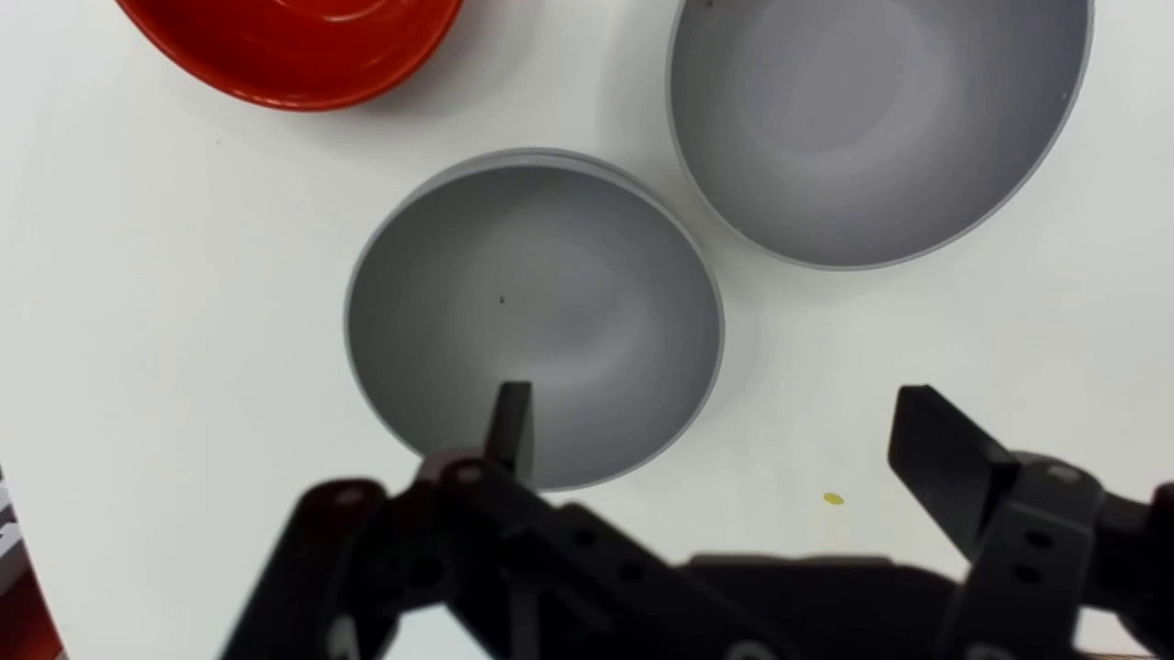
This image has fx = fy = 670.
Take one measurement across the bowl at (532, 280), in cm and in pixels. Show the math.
Physical span ≈ 16.5 cm
Opposite edges: (359, 264), (717, 366)
Apparent span = √((717 - 359)² + (366 - 264)²) = 372 px
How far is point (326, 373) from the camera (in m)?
0.410
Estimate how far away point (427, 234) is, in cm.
32.7
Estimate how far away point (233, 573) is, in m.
0.479
